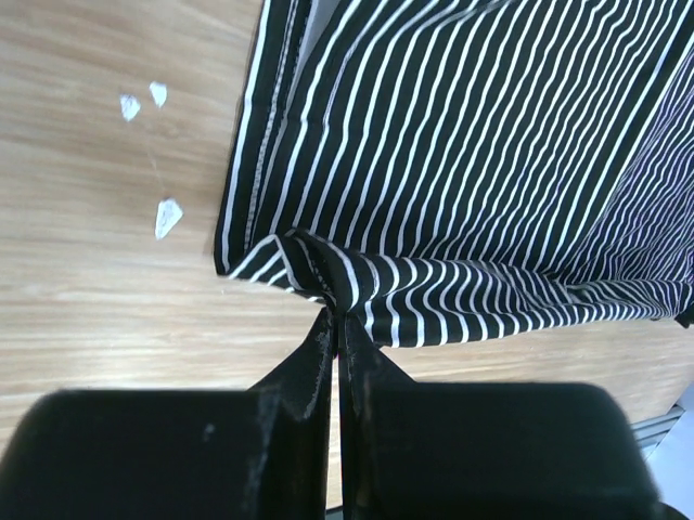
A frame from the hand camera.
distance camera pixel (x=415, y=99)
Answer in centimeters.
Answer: 18.4
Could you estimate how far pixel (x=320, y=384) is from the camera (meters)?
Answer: 0.081
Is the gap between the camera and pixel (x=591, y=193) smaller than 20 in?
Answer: Yes
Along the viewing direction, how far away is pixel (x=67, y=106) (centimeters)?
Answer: 13.2
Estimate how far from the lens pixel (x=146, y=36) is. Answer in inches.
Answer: 5.2
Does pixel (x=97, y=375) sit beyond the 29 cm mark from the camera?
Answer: No
